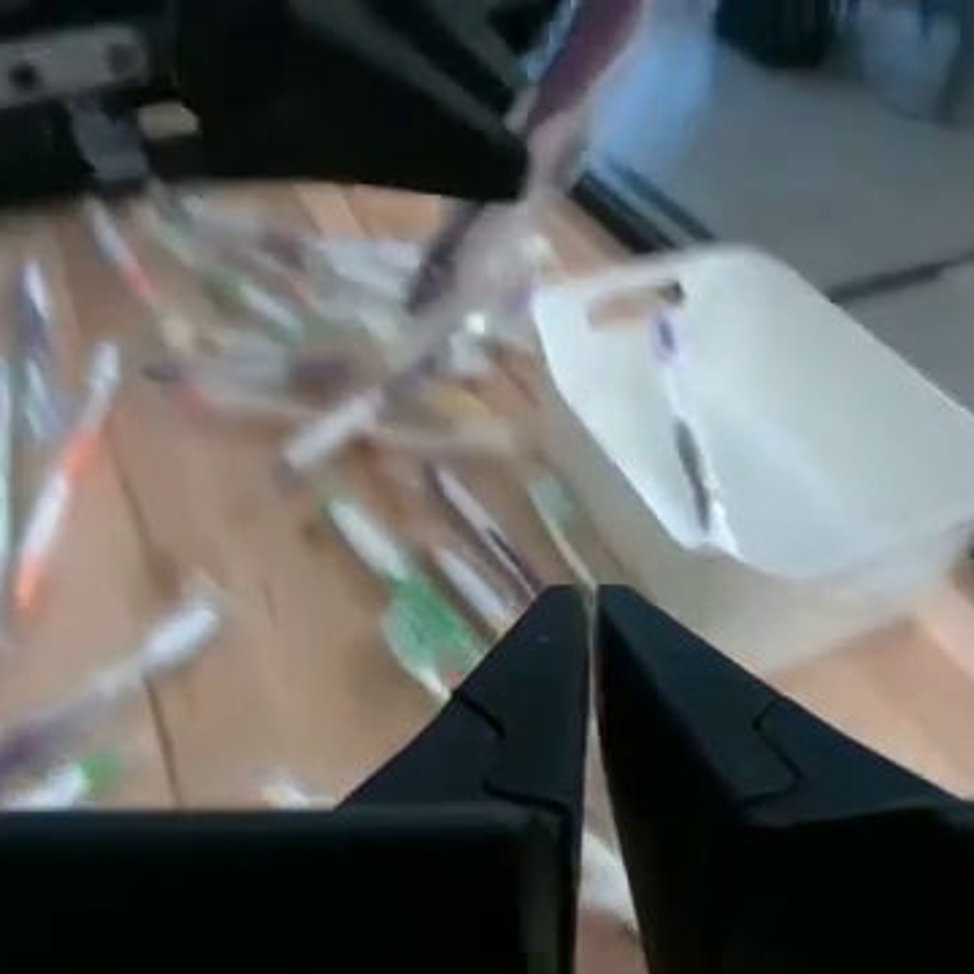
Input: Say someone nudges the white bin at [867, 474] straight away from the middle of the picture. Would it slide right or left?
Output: right
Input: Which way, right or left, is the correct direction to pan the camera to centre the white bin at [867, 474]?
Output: right
